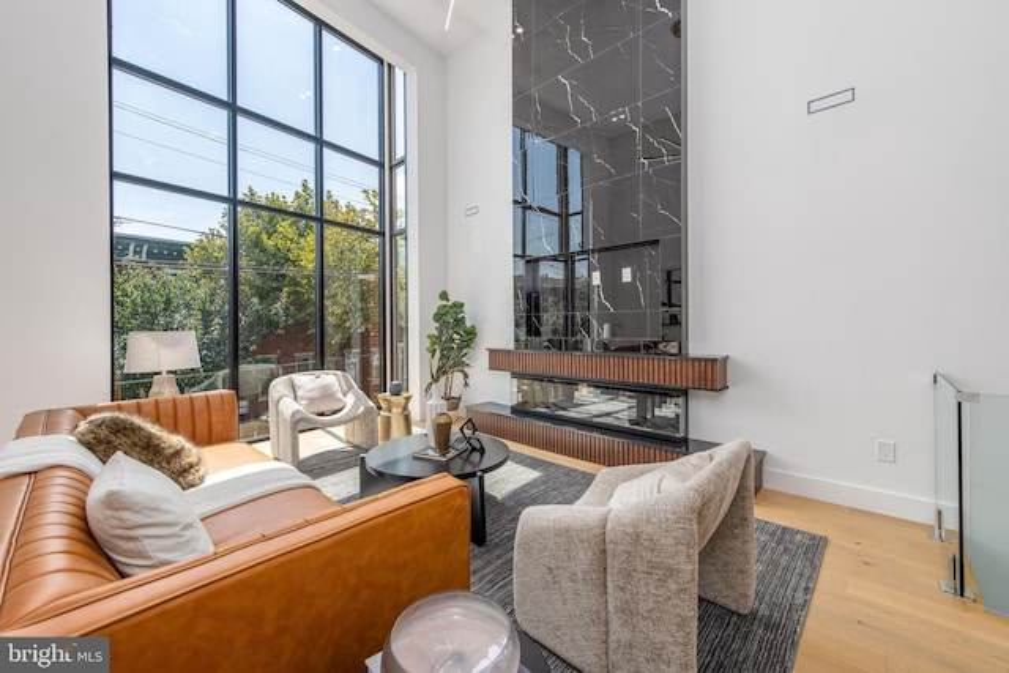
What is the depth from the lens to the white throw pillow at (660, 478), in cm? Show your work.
Opposite edges: (608, 500), (712, 458)
Physical size parallel to the image plane ≈ 42.6 cm
Size in the image = sqrt((712 - 608)^2 + (500 - 458)^2) = 112 px
Focal length ≈ 420 px
Depth = focal length * physical size / size in the image = 420 * 42.6 / 112 = 159.8 cm
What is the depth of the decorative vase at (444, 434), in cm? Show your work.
Opposite edges: (443, 412), (443, 455)
Physical size parallel to the image plane ≈ 25.2 cm
Size in the image = 455 - 412 = 43 px
Depth = focal length * physical size / size in the image = 420 * 25.2 / 43 = 246.1 cm
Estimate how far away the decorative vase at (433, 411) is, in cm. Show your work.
Opposite edges: (435, 387), (431, 447)
Physical size parallel to the image plane ≈ 37.2 cm
Size in the image = sqrt((435 - 431)^2 + (447 - 387)^2) = 60 px
Depth = focal length * physical size / size in the image = 420 * 37.2 / 60 = 260.4 cm
